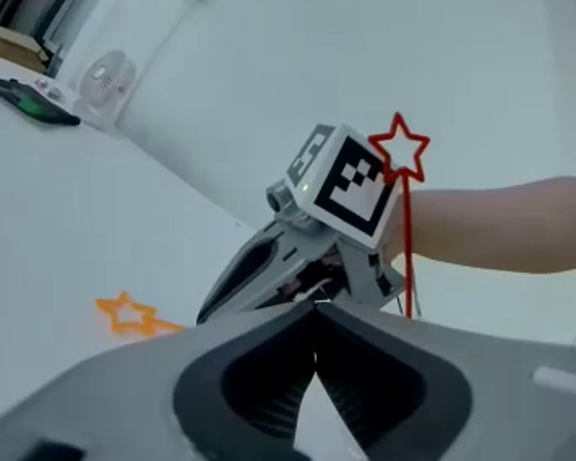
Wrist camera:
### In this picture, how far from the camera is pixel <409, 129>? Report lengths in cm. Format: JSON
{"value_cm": 54.7}

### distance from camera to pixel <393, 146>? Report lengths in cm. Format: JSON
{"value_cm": 55.9}

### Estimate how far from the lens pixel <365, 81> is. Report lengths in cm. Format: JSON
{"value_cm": 53.1}

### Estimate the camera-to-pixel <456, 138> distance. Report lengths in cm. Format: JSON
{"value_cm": 53.7}

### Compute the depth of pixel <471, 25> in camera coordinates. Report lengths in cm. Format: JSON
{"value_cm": 44.4}

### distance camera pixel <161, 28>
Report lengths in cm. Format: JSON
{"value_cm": 55.0}

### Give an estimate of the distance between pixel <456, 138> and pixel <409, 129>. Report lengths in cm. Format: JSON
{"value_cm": 14.3}

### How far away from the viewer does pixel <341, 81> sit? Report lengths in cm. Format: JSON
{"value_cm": 53.9}

